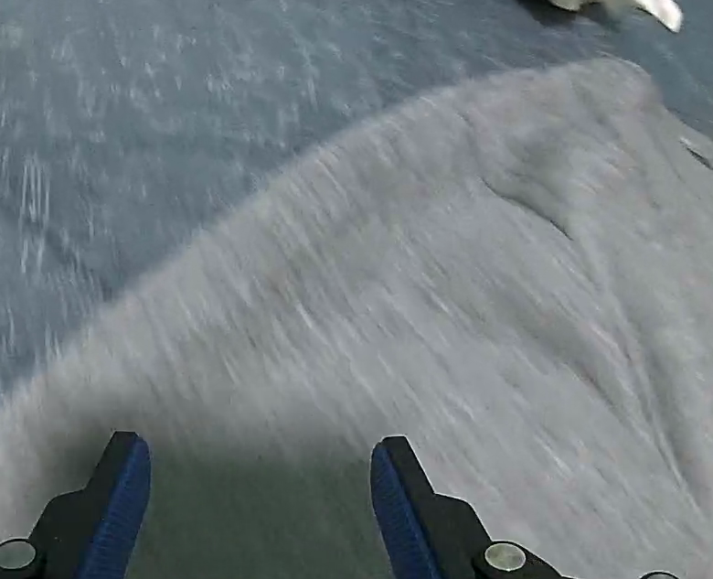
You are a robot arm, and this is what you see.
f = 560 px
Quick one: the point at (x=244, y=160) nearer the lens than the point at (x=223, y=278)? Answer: no
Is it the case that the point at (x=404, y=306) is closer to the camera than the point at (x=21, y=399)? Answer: no
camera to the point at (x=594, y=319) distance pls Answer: 18.2 centimetres
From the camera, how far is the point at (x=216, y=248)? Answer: 16.0 centimetres
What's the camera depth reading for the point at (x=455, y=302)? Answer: 17.1 centimetres
